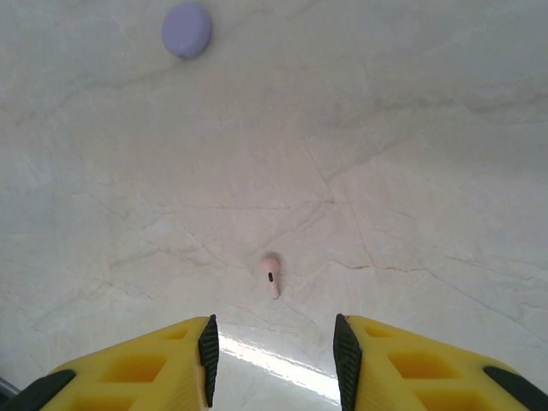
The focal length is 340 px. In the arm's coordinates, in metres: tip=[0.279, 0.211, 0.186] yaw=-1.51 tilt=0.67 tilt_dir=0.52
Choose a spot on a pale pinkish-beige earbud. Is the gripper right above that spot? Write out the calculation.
Pale pinkish-beige earbud: pixel (269, 263)
Where the gripper would land: (350, 280)
Gap right in the picture ≈ -0.062 m
Gap up in the picture ≈ 0.013 m
Picture right, in the arm's axes = (cos(yaw), sin(yaw)) = (cos(-1.51), sin(-1.51)) = (0.061, -0.998)
Picture up, in the arm's axes = (-sin(yaw), cos(yaw)) = (0.998, 0.061)
Move = gap right · picture right + gap up · picture up = -0.062 · (0.061, -0.998) + 0.013 · (0.998, 0.061) = (0.009, 0.063) m
Target = tip + move = (0.279, 0.211) + (0.009, 0.063) = (0.288, 0.274) m
Distance to move = √(0.009² + 0.063²) = 0.064 m
Lined up (within 0.02 m)? 0.064 ≥ 0.02, so no
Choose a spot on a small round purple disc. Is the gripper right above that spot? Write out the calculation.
Small round purple disc: pixel (187, 23)
Where the gripper would land: (350, 280)
Gap right in the picture ≈ -0.133 m
Gap up in the picture ≈ 0.230 m
Picture right, in the arm's axes = (cos(yaw), sin(yaw)) = (cos(-1.51), sin(-1.51)) = (0.061, -0.998)
Picture up, in the arm's axes = (-sin(yaw), cos(yaw)) = (0.998, 0.061)
Move = gap right · picture right + gap up · picture up = -0.133 · (0.061, -0.998) + 0.230 · (0.998, 0.061) = (0.221, 0.147) m
Target = tip + move = (0.279, 0.211) + (0.221, 0.147) = (0.500, 0.358) m
Distance to move = √(0.221² + 0.147²) = 0.265 m
Lined up (within 0.02 m)? 0.265 ≥ 0.02, so no
